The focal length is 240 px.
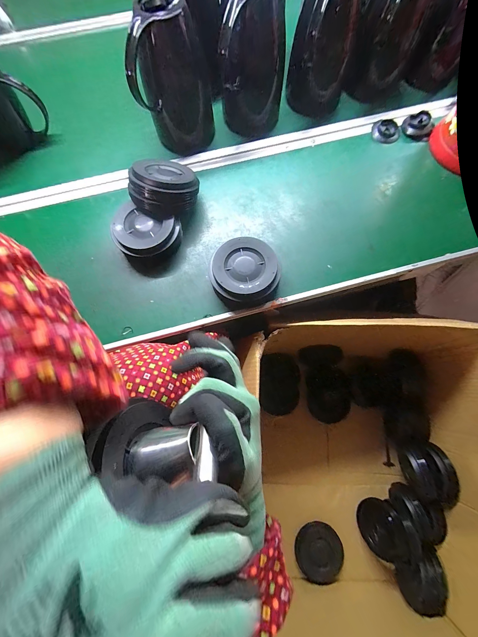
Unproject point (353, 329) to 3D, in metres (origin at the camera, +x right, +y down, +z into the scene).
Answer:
(0.342, 0.033, 0.729)

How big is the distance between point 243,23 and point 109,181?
352 millimetres

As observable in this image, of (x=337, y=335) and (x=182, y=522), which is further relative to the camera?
(x=337, y=335)

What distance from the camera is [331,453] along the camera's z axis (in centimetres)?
70.2

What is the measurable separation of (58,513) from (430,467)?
0.776 m

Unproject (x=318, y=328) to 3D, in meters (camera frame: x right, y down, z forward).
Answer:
(0.247, 0.033, 0.760)

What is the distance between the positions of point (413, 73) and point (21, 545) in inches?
38.22

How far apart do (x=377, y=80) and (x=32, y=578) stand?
0.882 metres

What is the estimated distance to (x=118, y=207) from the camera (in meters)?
0.490

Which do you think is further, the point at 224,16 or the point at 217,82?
the point at 217,82

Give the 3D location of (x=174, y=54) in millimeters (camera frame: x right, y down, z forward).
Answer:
(-105, -433, 402)

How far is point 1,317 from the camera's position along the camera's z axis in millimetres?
147

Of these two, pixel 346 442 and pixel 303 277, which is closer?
pixel 303 277

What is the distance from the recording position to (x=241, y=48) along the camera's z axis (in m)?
0.429

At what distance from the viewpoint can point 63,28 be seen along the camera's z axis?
580 mm

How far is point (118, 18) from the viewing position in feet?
1.943

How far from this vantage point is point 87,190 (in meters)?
0.499

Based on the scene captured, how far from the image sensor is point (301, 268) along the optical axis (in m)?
0.463

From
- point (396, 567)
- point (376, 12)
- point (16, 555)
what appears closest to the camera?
point (16, 555)

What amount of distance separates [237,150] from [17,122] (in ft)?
1.486

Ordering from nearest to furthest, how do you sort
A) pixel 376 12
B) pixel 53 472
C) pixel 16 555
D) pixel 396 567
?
pixel 16 555
pixel 53 472
pixel 376 12
pixel 396 567

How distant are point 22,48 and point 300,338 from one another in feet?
3.354

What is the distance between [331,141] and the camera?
1.755 ft
